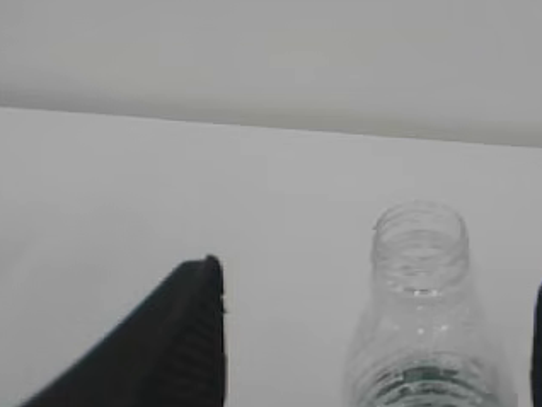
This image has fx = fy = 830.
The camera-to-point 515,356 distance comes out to 43.2 centimetres.
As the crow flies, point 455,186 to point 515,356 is 15.6 centimetres.
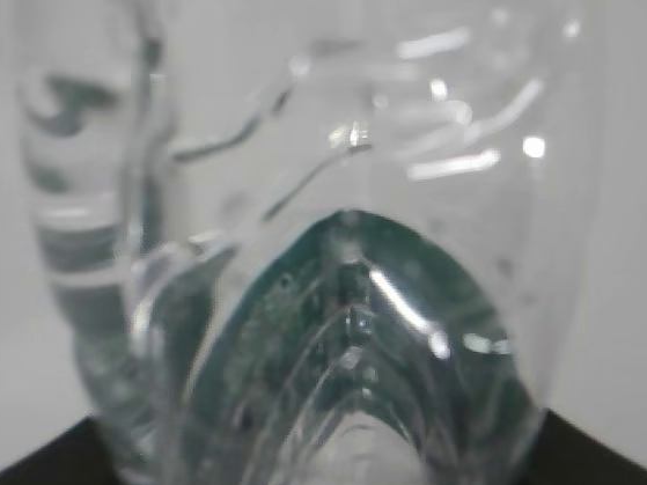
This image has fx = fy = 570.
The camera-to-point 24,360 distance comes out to 34.8 centimetres.
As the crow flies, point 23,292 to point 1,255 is 3.3 centimetres.
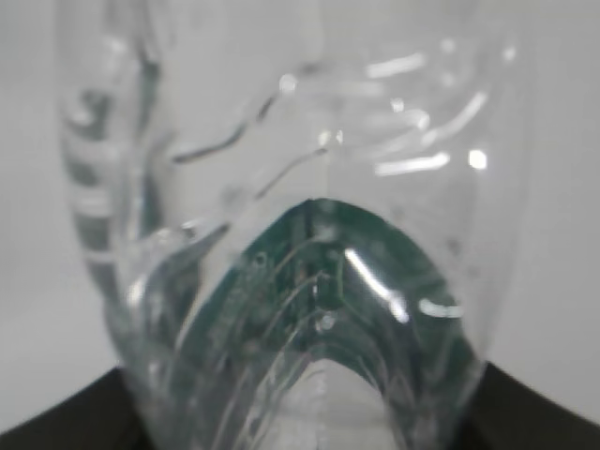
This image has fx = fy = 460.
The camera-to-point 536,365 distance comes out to 30.8 centimetres.
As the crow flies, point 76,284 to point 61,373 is 6.8 centimetres.
